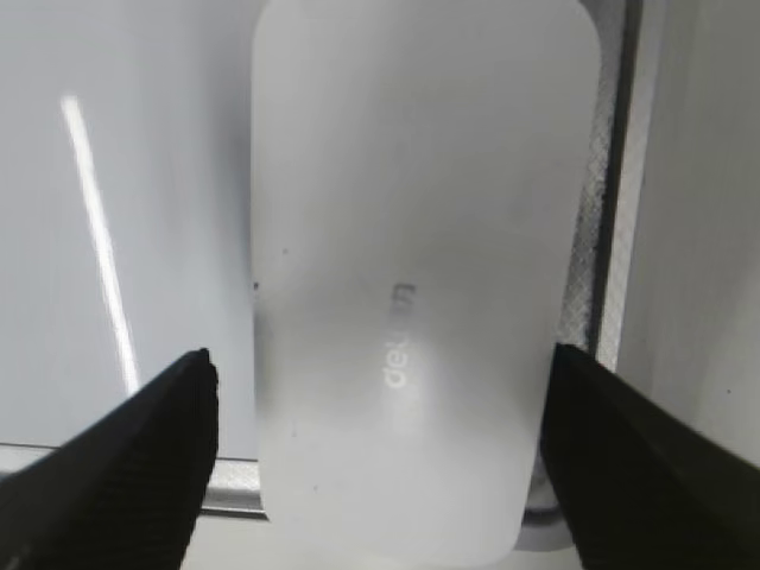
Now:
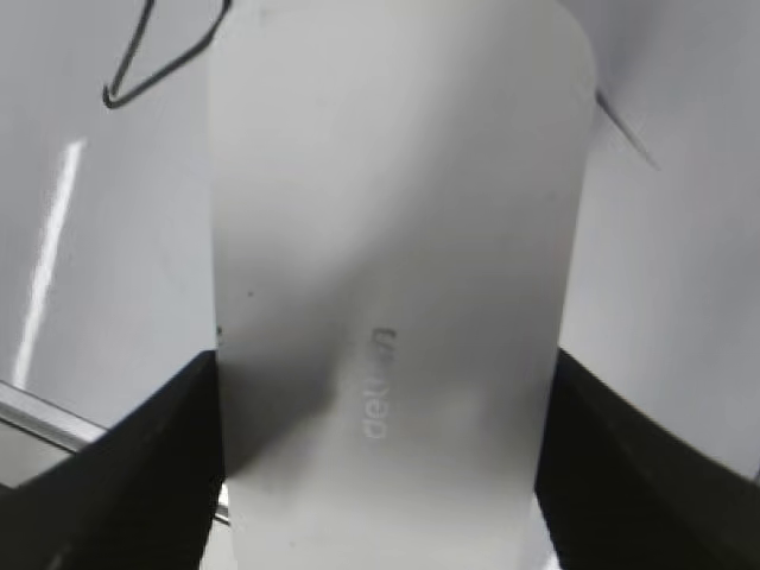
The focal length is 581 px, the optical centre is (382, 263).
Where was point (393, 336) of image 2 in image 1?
moved
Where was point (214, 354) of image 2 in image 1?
on the gripper
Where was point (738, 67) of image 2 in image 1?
out of view
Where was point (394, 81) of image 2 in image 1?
out of view
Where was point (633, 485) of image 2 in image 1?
on the gripper
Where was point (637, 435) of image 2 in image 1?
on the gripper
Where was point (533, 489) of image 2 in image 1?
on the gripper
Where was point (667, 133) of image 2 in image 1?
out of view
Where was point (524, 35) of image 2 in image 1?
out of view
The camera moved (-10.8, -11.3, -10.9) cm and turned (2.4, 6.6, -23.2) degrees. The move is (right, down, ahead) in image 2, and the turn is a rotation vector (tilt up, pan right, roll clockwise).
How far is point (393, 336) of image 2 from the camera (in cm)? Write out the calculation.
In image 1: it moved, so can't triangulate
Depth ≈ 9.7 cm
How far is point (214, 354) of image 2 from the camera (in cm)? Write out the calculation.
In image 1: it moves with the camera, so can't triangulate
Depth ≈ 11.3 cm
